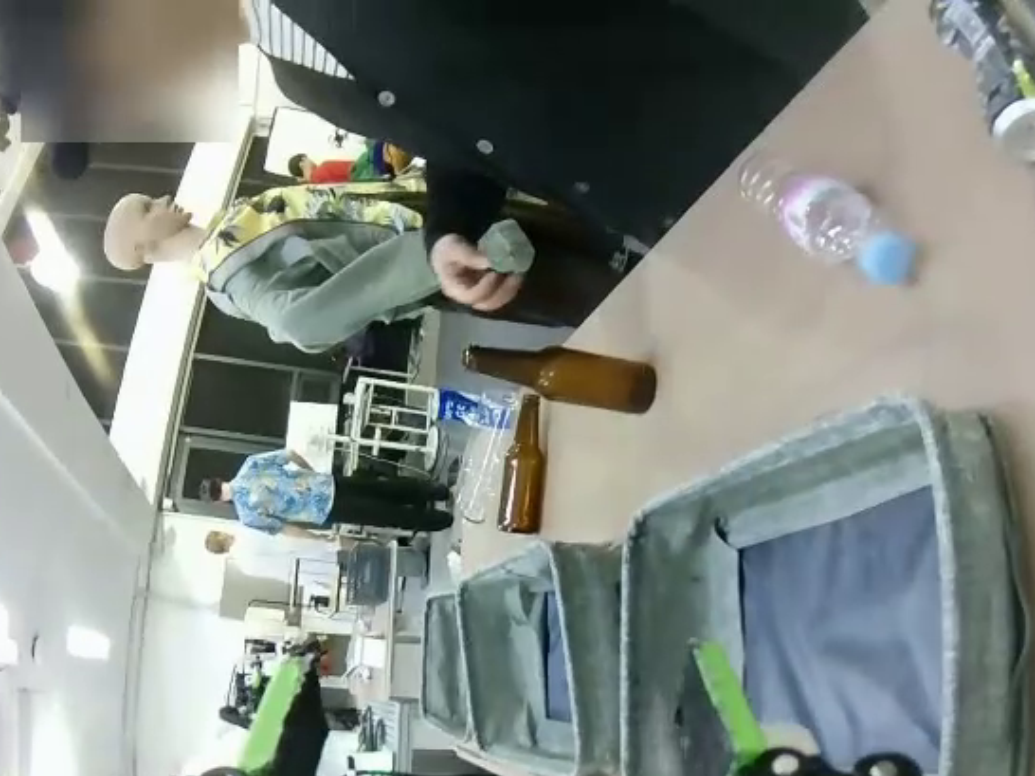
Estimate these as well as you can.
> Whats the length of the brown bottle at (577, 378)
19.4 centimetres
